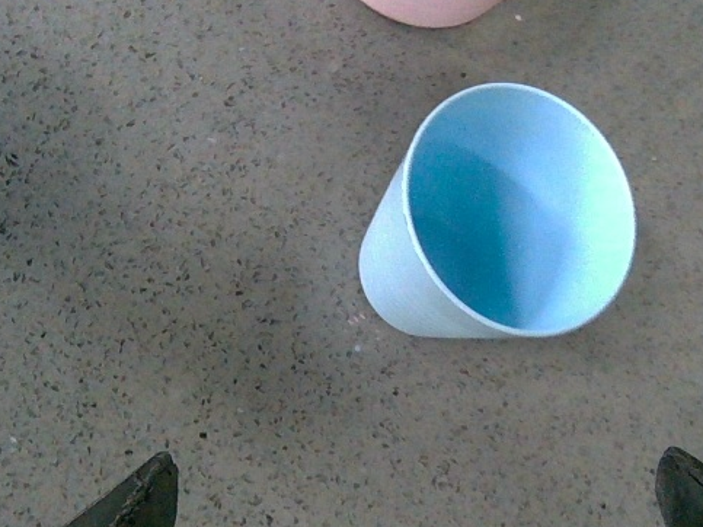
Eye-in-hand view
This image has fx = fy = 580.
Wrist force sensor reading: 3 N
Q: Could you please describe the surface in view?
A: It is a grey-brown, stone-like surface covered with small dark speckles.
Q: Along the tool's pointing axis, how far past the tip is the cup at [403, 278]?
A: ~8.7cm
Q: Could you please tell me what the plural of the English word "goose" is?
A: Geese
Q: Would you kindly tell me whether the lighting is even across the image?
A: No, it is uneven, with the left side noticeably darker in shadow.
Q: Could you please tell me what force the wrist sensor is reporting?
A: 3 N
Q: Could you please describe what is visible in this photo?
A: A light blue cup stands on a speckled grey-brown surface, seen from above so that its open inside is visible. Part of a pink object shows at the top edge, and dark gripper tips appear in the two bottom corners.
